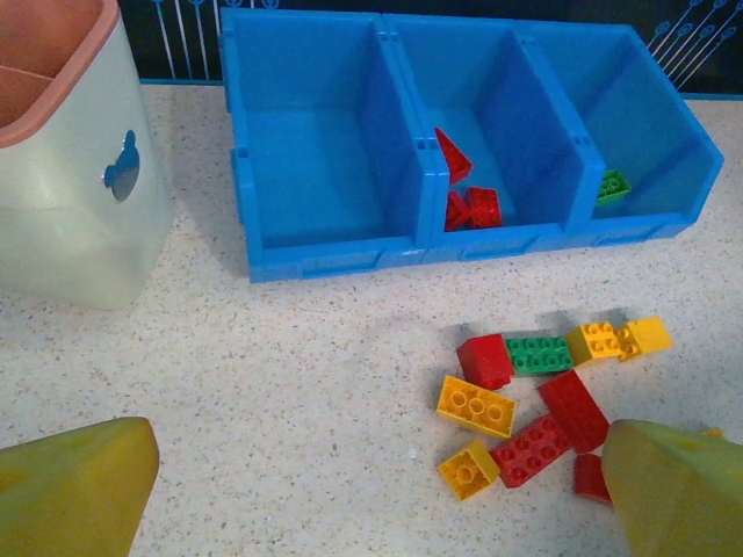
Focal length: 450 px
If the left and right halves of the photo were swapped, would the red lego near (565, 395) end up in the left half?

Yes.

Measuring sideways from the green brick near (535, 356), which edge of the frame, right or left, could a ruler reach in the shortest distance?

Right.

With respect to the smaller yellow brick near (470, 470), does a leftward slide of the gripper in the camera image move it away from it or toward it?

Away from it.

